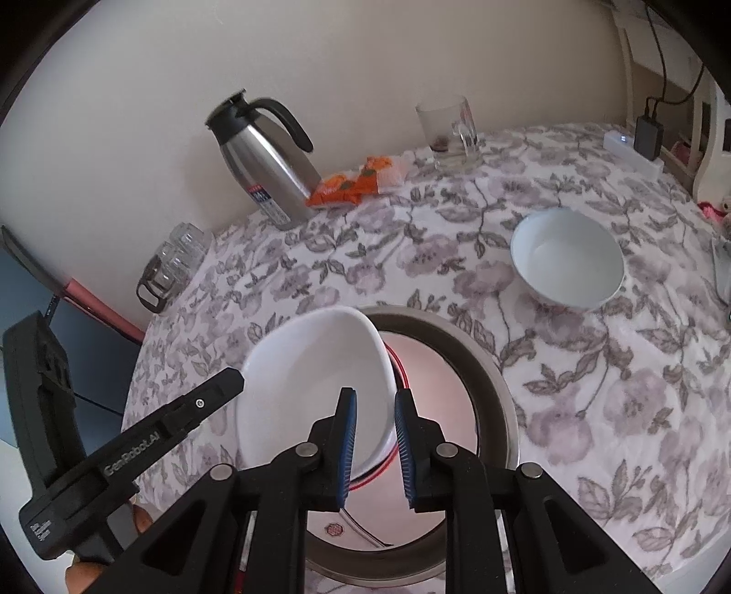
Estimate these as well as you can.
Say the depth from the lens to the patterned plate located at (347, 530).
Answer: 17.9 centimetres.
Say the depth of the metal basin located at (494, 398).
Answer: 17.4 centimetres.
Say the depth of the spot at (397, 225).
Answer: 37.9 centimetres.
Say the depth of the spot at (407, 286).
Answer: 32.3 centimetres.
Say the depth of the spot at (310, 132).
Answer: 47.3 centimetres.
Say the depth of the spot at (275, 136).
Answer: 37.4 centimetres.
